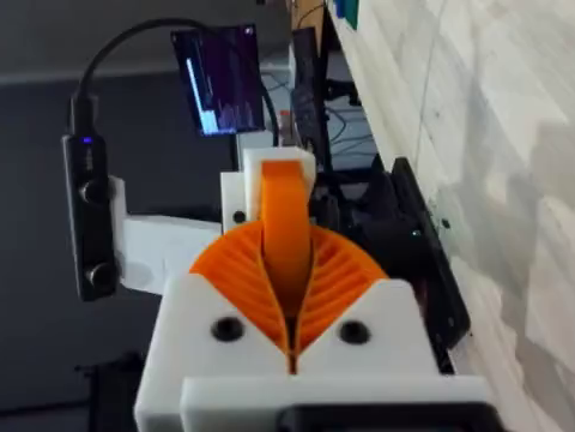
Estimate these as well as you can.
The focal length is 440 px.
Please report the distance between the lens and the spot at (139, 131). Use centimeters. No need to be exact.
Roughly 326 cm from the viewpoint.
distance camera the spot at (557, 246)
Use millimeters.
Roughly 262 mm from the viewpoint.
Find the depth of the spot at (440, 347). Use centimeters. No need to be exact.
About 43 cm from the camera.
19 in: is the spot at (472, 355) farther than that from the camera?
No
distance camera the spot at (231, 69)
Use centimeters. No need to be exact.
Depth: 211 cm.
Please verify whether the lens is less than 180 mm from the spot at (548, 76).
No
